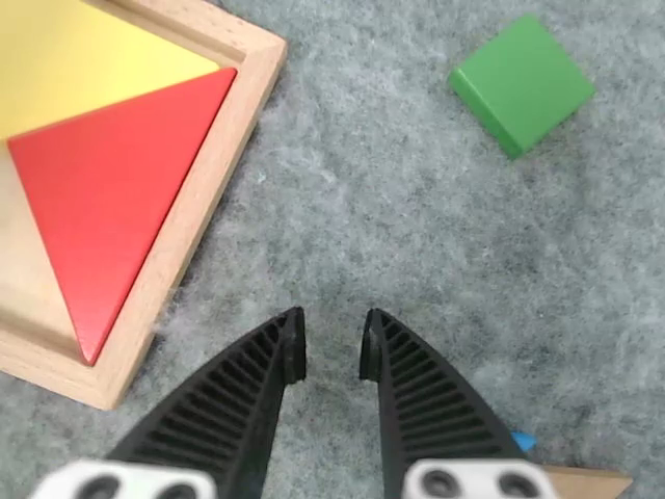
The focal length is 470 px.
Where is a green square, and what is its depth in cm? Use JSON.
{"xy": [520, 84], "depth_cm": 15.5}
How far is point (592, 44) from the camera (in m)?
0.17
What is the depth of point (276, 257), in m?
0.15
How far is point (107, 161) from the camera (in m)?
0.14
